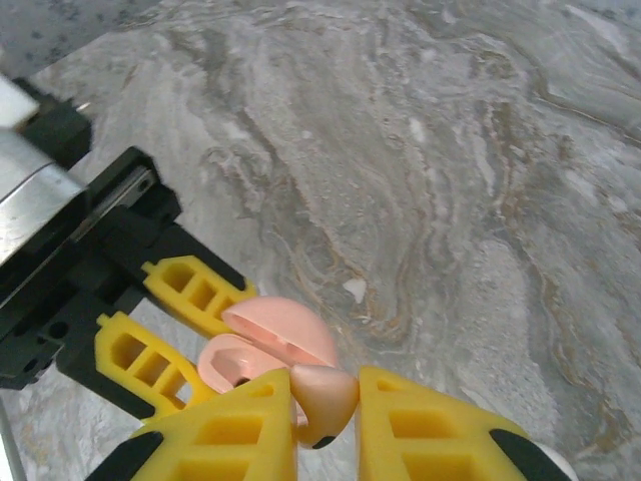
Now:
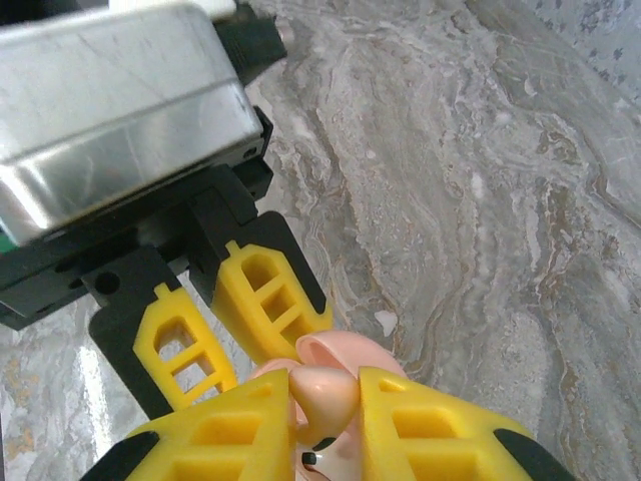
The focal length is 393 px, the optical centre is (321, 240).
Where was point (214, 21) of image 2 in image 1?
moved
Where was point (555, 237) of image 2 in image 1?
[506, 156]
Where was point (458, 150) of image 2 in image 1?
[390, 102]
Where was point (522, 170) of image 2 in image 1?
[458, 100]
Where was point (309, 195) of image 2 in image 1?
[257, 192]
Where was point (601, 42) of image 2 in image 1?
out of view
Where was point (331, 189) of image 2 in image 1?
[275, 180]
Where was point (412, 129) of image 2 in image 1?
[340, 97]
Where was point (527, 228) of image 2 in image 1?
[476, 156]
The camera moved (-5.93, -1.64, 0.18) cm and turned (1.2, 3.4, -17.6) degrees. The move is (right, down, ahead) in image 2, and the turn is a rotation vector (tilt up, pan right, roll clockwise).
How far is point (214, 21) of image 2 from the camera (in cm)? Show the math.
In image 1: it moved, so can't triangulate
Estimated depth: about 7.2 cm
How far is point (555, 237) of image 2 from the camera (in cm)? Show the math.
In image 1: (506, 156)
Lens distortion: small
Corrected for the turn = (506, 156) rotated by (-1.2, -3.4, 17.6) degrees = (493, 221)
Disparity in x = 493 - 555 = -62 px
Pixels from centre = 493 - 321 = 172 px
Depth = (focal length * move right - pixels from centre * move ahead) / disparity = (393 * (-5.93) - 172 * 0.18) / (-62) = (-2330.49 - 30.96) / (-62) = -2361.45 / (-62) = 38.1 cm
